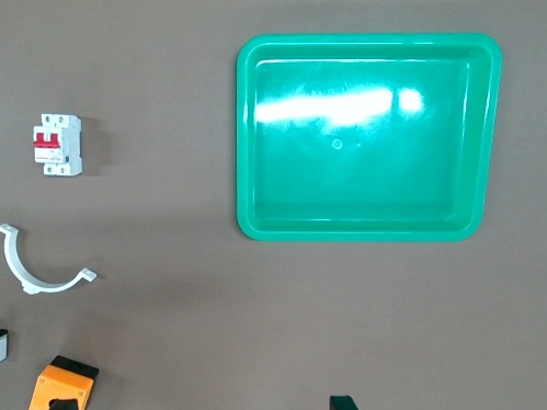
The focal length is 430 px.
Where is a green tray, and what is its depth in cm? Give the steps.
Position in the image: (367, 40)
Endpoints: (236, 137), (492, 137)
Size in the image = 492 − 236 = 256 px
Physical size ≈ 33.3 cm
Depth = focal length × physical size / size in the image = 430 × 33.3 / 256 = 55.9 cm
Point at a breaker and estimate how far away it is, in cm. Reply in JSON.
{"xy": [56, 146], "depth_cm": 52.5}
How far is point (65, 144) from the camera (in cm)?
53.7
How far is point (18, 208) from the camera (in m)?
0.612
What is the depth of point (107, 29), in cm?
55.2
